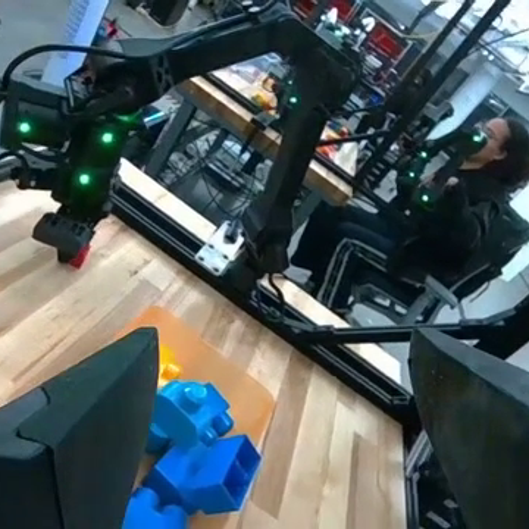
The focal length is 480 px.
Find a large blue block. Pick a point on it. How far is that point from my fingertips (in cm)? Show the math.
Where the fingertips would meet: at (289, 352), depth: about 11.0 cm
Large blue block: at (202, 478), depth: about 43.1 cm
Ahead = object depth - fingertip depth = 43.1 - 11.0 = 32.1 cm
Right of the fingertips: about -4.9 cm
Down from the fingertips: about 17.1 cm
Straight-line distance = sqrt(ahead^2 + right^2 + down^2) = sqrt(32.1^2 + (-4.9)^2 + 17.1^2) = 36.7 cm
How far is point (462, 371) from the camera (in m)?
0.084
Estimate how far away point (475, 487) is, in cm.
8.2
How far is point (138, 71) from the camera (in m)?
0.489
